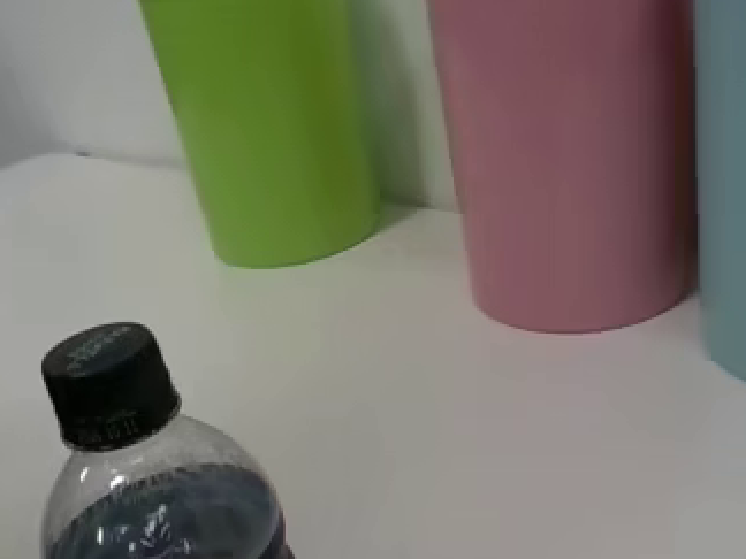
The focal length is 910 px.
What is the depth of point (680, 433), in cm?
46.6
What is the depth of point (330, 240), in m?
0.736
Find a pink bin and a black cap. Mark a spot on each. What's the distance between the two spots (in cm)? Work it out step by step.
Pink bin: pixel (567, 93), depth ≈ 49.3 cm
Black cap: pixel (95, 389), depth ≈ 22.7 cm
Offset in the image plane ≈ 22.7 cm
Depth offset = 49.3 - 22.7 = 26.6 cm
Distance = √(offset in the image plane² + depth offset²) = √(22.7² + 26.6²) = 35.0 cm
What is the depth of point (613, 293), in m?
0.556
